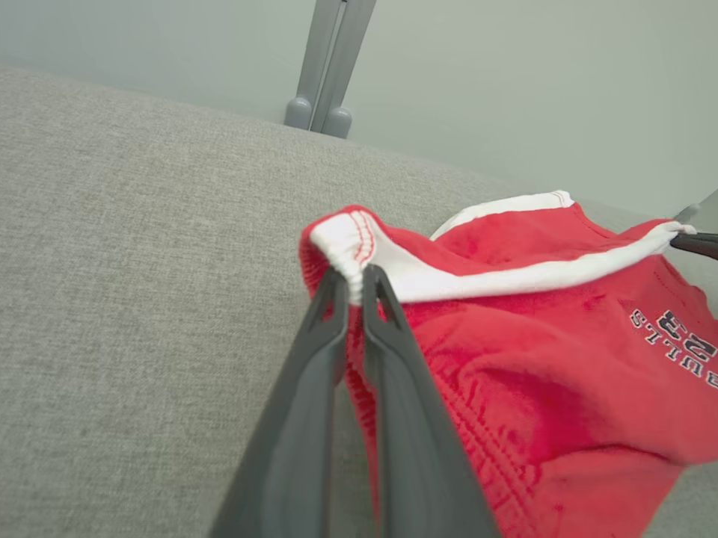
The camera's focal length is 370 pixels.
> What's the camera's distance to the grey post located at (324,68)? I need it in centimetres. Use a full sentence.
The range from the camera to the grey post located at (324,68) is 53.2 cm.
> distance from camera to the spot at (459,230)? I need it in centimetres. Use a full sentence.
The spot at (459,230) has a depth from the camera of 23.9 cm.
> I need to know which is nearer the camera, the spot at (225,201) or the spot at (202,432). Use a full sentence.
Of the spot at (225,201) and the spot at (202,432), nearest the camera position is the spot at (202,432).
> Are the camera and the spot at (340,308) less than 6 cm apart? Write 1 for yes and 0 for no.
0
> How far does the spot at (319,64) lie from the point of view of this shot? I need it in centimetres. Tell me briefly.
The spot at (319,64) sits 52.5 cm from the camera.
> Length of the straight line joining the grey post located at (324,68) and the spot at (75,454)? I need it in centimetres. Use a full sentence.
The direct distance between the grey post located at (324,68) and the spot at (75,454) works out to 55.8 cm.
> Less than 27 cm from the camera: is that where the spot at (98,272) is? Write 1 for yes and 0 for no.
1
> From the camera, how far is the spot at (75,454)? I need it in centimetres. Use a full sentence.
From the viewpoint of this photo, the spot at (75,454) is 10.8 cm away.
